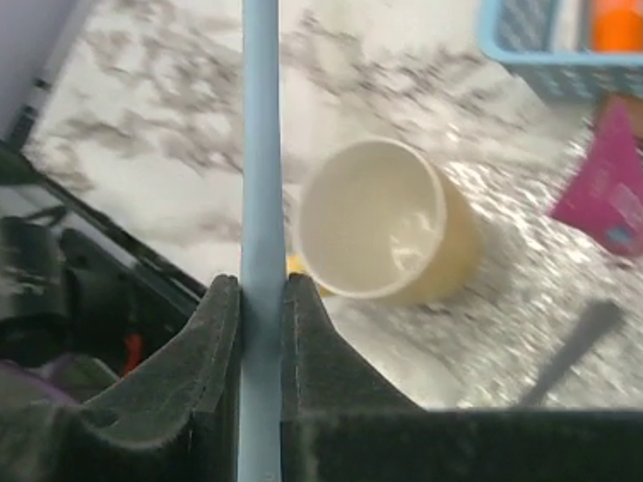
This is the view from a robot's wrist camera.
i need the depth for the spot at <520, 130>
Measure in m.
0.406 m

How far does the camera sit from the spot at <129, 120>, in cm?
57.6 cm

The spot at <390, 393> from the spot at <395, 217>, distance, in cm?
34.5 cm

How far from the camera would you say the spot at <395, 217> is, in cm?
42.6 cm

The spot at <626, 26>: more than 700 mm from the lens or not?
no

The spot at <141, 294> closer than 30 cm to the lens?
no

